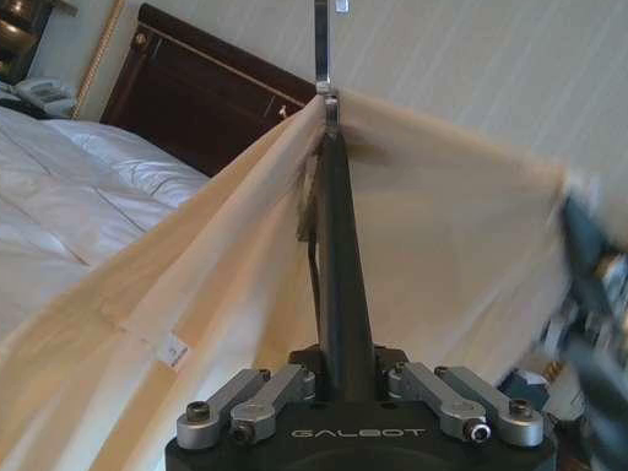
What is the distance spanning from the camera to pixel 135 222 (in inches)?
42.35

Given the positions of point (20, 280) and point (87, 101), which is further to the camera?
point (87, 101)

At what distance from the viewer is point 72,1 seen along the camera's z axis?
86.45 inches

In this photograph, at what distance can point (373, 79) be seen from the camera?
184.0 cm

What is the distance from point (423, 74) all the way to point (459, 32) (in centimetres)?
18.5

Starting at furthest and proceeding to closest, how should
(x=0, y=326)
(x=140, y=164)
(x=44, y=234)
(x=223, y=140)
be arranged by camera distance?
(x=223, y=140) > (x=140, y=164) > (x=44, y=234) > (x=0, y=326)

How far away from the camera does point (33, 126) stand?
1468 millimetres

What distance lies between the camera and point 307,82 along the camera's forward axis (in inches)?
74.20

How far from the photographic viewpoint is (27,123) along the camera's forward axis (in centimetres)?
147.8

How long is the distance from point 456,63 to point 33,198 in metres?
1.430

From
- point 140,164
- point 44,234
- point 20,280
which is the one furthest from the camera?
point 140,164

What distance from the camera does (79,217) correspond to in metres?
0.983

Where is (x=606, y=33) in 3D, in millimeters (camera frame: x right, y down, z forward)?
(967, -667, 1595)

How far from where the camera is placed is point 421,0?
5.846 feet

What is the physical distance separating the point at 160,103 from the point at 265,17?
574 mm

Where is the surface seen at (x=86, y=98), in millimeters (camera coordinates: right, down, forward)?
(-1066, -641, 2278)

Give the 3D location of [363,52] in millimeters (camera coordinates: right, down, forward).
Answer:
(189, -697, 1851)

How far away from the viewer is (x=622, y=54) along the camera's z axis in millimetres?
1581

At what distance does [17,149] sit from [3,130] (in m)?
0.132

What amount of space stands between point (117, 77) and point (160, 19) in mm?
342

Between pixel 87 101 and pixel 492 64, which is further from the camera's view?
pixel 87 101

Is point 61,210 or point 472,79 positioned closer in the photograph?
point 61,210

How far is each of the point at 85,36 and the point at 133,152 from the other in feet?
2.977
